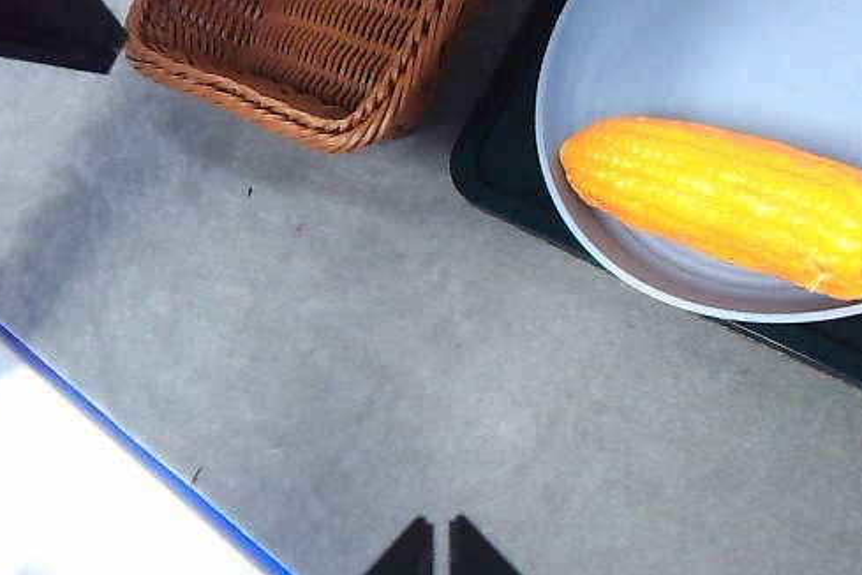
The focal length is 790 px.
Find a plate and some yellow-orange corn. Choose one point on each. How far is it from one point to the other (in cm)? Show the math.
Plate: pixel (829, 41), depth ≈ 31.7 cm
Yellow-orange corn: pixel (829, 226), depth ≈ 25.9 cm
Gap in the image plane ≈ 8.7 cm
Depth gap = 31.7 - 25.9 = 5.8 cm
Distance = √(gap in the image plane² + depth gap²) = √(8.7² + 5.8²) = 10.5 cm
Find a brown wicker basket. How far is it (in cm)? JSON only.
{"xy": [314, 32], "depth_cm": 42.8}
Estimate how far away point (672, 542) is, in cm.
30.5
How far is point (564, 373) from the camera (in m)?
0.339
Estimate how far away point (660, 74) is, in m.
0.346
